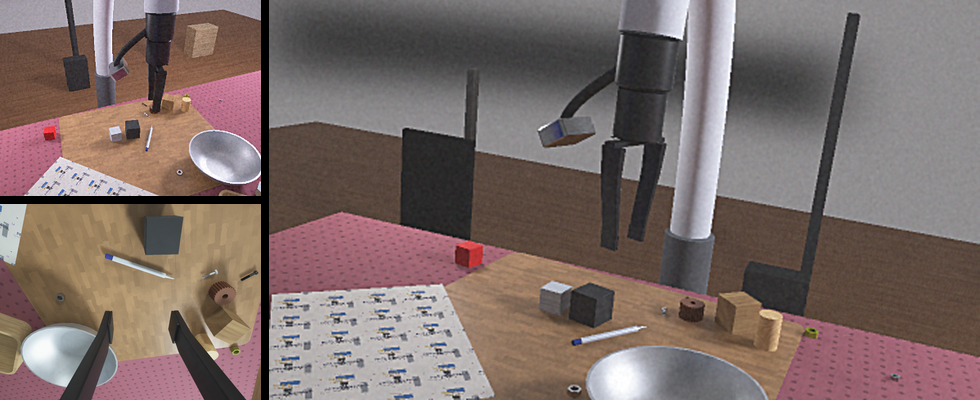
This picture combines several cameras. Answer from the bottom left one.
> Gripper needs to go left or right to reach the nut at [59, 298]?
Left
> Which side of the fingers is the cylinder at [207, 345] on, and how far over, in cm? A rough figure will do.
13 cm right
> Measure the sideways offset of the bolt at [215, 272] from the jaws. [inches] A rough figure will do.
5 in right
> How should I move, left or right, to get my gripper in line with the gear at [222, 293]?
Right
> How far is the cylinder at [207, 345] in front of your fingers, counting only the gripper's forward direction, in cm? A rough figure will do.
9 cm
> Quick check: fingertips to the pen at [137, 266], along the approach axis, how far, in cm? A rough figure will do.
12 cm
